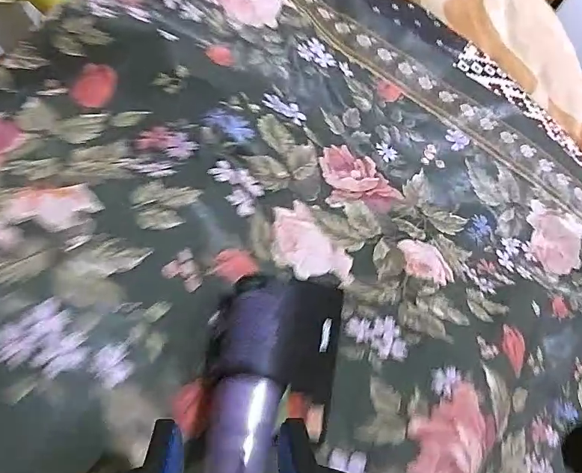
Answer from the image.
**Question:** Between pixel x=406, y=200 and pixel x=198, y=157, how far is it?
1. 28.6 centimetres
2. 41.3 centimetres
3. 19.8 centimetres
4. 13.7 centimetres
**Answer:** 4

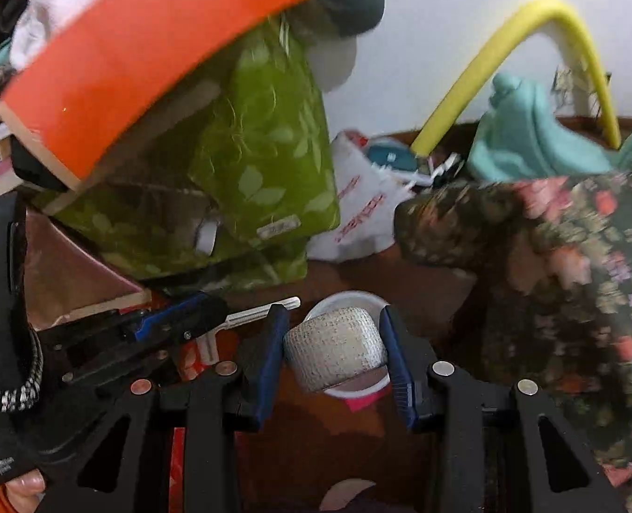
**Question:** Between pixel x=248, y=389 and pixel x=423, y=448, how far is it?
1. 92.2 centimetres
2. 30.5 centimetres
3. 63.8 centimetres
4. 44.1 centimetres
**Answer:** 3

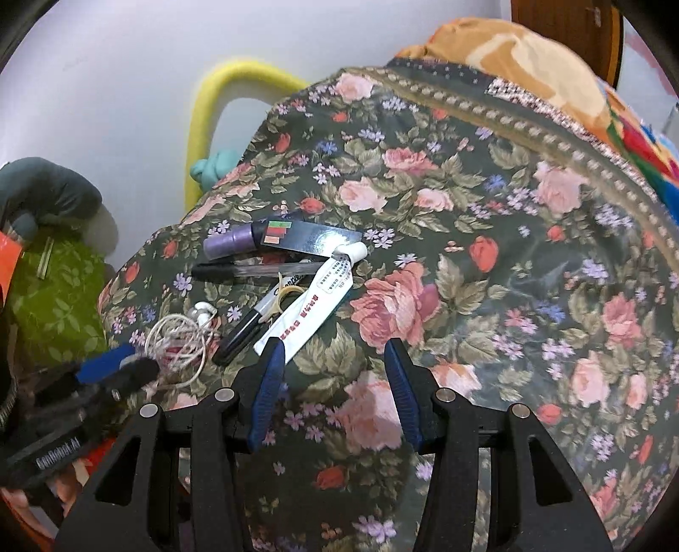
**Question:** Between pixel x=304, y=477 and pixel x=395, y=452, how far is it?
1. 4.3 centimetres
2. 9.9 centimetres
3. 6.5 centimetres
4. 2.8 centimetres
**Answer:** 3

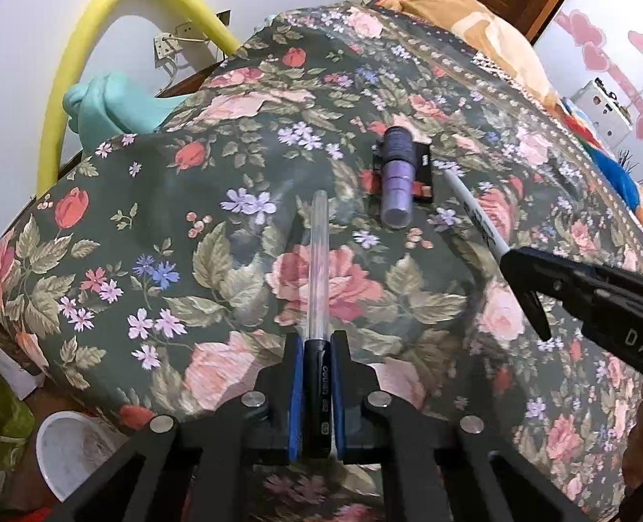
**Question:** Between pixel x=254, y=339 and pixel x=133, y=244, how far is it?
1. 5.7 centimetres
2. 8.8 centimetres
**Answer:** 2

